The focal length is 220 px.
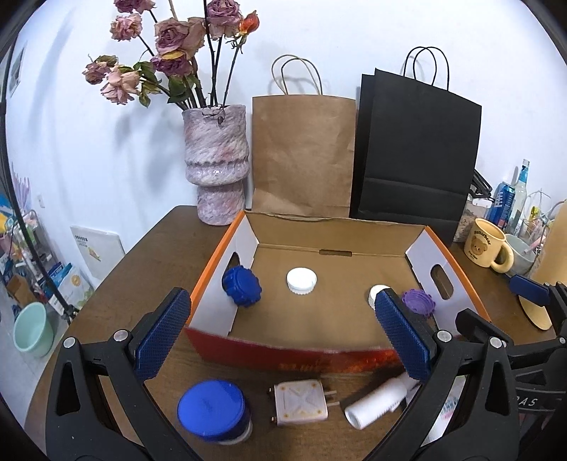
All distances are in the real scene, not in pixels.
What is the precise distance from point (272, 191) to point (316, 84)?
245mm

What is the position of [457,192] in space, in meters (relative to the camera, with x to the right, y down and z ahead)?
(0.355, -0.067, 0.333)

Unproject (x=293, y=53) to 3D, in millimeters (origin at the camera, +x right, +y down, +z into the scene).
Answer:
(24, -352, 346)

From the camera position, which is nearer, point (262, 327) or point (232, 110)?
point (262, 327)

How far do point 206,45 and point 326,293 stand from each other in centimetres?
54.8

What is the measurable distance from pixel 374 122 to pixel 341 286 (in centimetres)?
26.8

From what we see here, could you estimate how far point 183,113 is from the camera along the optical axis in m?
0.327

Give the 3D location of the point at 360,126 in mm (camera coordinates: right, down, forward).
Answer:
(147, -184, 359)

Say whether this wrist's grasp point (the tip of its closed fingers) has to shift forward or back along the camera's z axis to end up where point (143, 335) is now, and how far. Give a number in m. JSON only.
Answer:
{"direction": "back", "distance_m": 0.069}

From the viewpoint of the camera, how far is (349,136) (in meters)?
0.372

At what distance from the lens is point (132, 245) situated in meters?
0.663

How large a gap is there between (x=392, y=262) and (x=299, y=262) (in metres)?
0.167

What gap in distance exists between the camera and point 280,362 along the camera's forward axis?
0.554ft

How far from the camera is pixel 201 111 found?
31.1cm

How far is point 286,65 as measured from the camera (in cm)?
36.1

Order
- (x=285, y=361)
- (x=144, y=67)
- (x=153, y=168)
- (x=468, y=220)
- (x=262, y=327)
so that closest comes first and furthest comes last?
1. (x=285, y=361)
2. (x=262, y=327)
3. (x=144, y=67)
4. (x=468, y=220)
5. (x=153, y=168)

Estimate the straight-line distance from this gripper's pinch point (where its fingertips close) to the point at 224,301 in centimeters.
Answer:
13.3

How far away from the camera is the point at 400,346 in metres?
0.072

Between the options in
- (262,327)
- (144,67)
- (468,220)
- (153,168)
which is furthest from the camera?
(153,168)

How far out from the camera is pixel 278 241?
0.372 metres

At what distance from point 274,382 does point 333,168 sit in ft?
1.169

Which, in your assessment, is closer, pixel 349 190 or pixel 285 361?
pixel 285 361

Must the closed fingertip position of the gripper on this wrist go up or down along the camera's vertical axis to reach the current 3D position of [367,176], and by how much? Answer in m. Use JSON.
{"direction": "up", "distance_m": 0.120}

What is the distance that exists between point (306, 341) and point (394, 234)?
0.234m

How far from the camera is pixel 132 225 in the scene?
616 millimetres

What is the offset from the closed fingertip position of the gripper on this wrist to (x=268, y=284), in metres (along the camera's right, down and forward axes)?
(-0.019, 0.049, 0.170)
